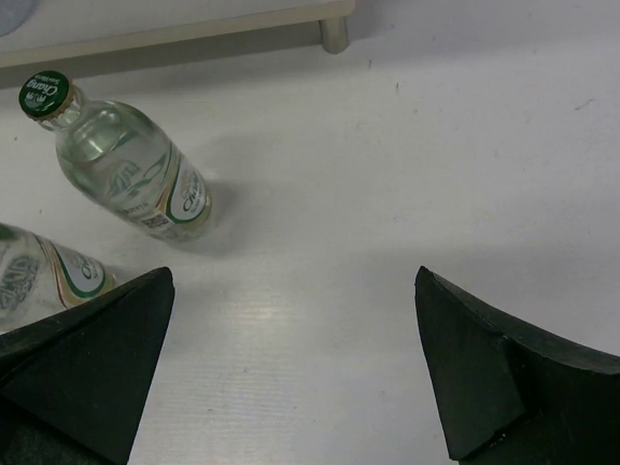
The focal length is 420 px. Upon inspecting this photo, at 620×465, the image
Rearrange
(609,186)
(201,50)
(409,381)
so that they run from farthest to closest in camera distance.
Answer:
(201,50) > (609,186) > (409,381)

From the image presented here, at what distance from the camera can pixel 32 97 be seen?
8.07 inches

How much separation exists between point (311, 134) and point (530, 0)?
23.3 centimetres

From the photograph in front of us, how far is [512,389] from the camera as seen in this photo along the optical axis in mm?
77

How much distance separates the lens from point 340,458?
11.21 inches

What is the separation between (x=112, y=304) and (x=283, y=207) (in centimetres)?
24.6

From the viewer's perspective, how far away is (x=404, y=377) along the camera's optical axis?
0.295 metres

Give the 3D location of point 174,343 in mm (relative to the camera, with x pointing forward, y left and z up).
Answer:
(327, 105, -86)

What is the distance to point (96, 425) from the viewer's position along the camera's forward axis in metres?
0.098

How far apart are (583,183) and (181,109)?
347mm

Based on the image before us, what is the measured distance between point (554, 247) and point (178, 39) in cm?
34.3

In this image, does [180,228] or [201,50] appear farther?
[201,50]

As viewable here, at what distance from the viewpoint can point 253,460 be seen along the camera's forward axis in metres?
0.292

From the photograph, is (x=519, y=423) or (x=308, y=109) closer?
(x=519, y=423)

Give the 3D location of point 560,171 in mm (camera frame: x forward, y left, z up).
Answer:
(323, -192, 47)

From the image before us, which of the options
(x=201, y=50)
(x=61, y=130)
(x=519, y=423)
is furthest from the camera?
(x=201, y=50)

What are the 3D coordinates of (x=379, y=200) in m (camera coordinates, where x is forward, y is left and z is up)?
(0.338, -0.055, 0.025)

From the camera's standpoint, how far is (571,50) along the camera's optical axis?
35.5 cm

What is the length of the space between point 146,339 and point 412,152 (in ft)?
0.905

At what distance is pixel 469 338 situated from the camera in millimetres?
97

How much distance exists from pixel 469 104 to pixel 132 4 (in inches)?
11.89

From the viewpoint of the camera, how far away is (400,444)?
0.282 metres
